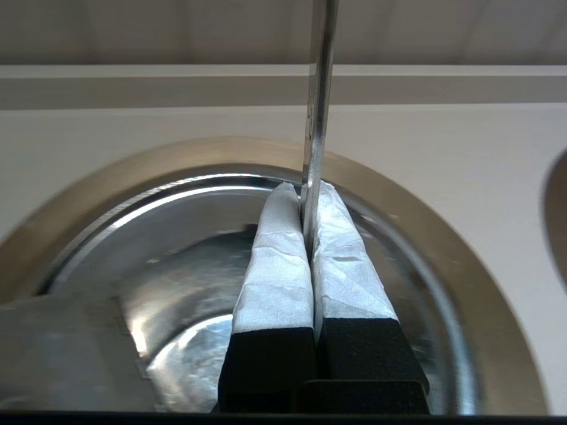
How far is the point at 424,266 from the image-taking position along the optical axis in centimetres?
23.1

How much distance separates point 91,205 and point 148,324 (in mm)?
84

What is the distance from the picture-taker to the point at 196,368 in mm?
183

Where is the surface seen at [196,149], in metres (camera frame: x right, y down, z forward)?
(-0.060, -0.043, 0.261)

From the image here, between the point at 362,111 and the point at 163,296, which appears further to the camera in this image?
the point at 362,111

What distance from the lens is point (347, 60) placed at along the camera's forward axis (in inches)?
12.56

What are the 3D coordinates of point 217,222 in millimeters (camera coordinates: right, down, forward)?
(-41, 6, 235)

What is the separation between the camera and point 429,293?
0.222 metres

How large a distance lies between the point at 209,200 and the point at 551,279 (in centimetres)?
22.1

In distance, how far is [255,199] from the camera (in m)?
0.247

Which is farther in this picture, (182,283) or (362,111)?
(362,111)

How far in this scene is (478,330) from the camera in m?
0.213

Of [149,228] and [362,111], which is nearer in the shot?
[149,228]

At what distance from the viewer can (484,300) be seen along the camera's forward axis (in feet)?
0.741

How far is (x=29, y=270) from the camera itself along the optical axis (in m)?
0.200

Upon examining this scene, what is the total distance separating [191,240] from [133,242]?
33 mm

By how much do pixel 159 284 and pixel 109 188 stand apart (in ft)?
0.237

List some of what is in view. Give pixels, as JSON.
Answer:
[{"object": "hook-tipped ladle handle", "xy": [319, 89]}]
